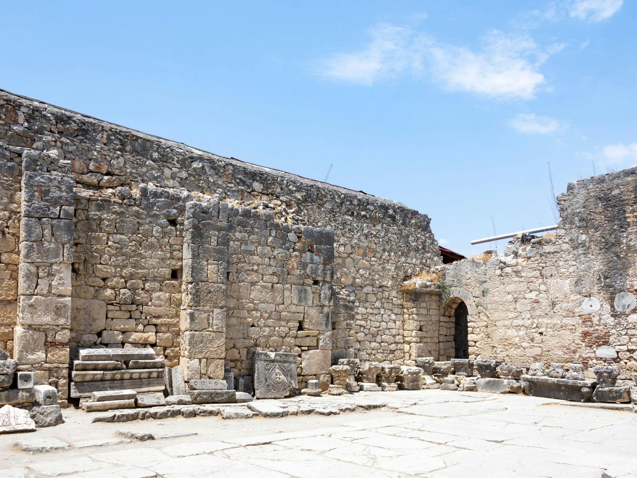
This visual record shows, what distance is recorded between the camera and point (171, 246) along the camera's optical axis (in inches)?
398

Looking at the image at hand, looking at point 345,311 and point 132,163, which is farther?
point 345,311

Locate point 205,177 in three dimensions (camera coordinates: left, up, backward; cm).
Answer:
(240, 131, -1217)

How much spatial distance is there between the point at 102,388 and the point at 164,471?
400 centimetres

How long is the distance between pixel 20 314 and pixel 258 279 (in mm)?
4168

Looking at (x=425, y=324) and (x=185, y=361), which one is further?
(x=425, y=324)

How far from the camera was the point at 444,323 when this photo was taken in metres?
16.0

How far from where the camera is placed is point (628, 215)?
12.0m

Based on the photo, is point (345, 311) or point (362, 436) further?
point (345, 311)

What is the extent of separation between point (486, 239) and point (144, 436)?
49.9 feet

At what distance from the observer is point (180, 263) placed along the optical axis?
1015 cm

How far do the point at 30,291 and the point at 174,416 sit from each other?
9.20ft

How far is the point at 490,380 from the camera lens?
13.2 meters

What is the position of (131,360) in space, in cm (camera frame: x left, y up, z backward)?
(294, -191, -900)

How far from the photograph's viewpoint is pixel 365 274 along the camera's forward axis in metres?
14.7

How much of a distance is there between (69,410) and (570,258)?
10.7 m

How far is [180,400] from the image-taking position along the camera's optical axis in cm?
876

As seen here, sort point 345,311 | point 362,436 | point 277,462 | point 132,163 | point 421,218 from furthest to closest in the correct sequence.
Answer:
point 421,218 → point 345,311 → point 132,163 → point 362,436 → point 277,462

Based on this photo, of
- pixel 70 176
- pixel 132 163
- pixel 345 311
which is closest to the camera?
pixel 70 176

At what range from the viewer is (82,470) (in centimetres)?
510

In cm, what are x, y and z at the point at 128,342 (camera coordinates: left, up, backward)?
(315, -171, -948)

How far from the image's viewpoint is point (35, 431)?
6.98 m

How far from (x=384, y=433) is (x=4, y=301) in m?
5.82
